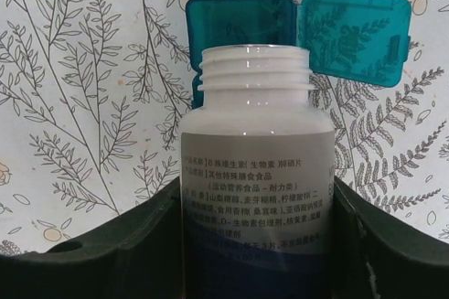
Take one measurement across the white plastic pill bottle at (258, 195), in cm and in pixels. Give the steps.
Physical span ≈ 4.7 cm
Endpoints: (182, 195), (332, 195)
Span in pixels = 332 - 182 = 150 px
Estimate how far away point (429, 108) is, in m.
0.176
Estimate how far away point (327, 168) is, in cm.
11.1
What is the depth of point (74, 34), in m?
0.146
